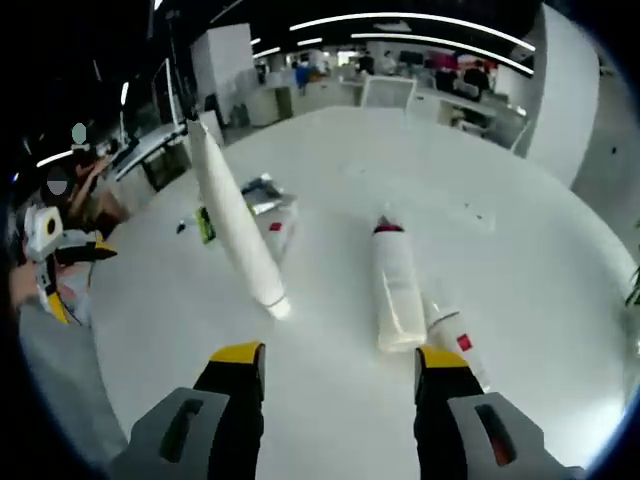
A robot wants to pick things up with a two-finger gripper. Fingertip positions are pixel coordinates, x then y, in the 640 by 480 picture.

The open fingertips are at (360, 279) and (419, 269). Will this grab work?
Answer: Yes

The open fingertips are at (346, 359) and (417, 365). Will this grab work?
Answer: No

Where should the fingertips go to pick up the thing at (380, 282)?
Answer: [[361, 276], [420, 283]]

